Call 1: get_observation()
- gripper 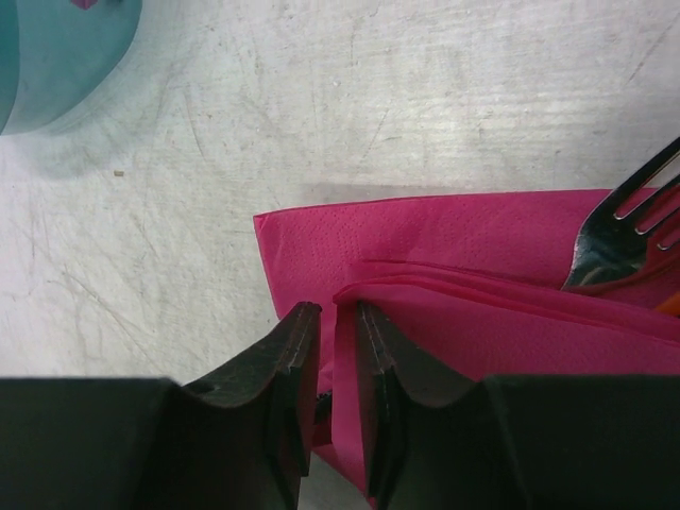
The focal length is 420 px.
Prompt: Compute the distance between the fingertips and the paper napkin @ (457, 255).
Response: roughly 0.048 m

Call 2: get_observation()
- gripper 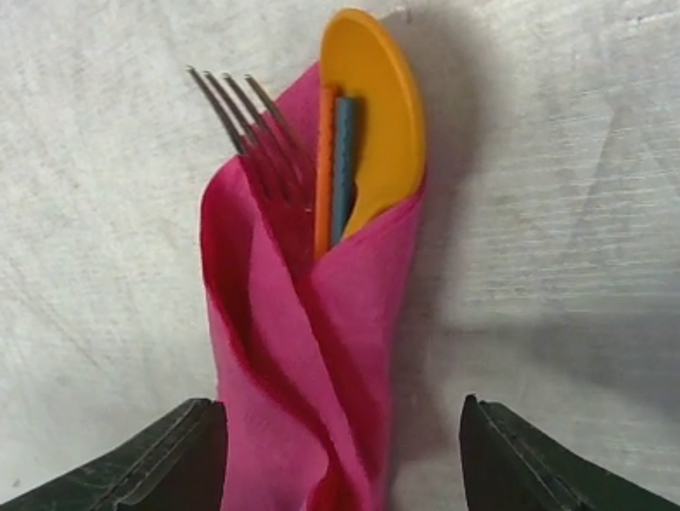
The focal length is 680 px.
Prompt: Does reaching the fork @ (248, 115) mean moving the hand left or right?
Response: left

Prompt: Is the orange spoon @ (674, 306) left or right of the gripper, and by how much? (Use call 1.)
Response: right: 0.097 m

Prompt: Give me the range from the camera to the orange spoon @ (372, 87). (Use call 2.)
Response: roughly 0.155 m

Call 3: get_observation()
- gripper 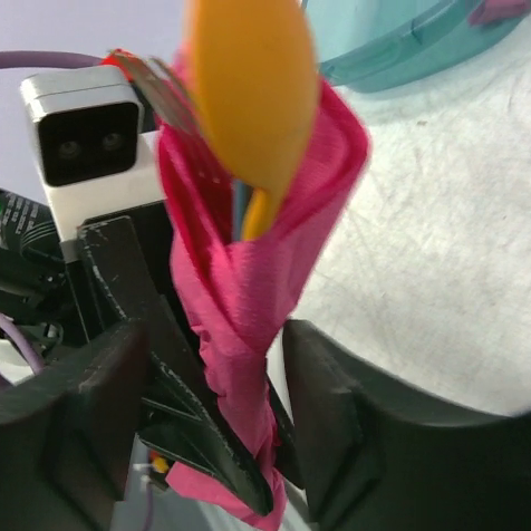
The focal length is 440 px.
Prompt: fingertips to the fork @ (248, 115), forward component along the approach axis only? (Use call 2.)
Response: roughly 0.088 m

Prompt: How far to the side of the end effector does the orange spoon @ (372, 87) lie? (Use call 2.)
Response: right: 0.009 m

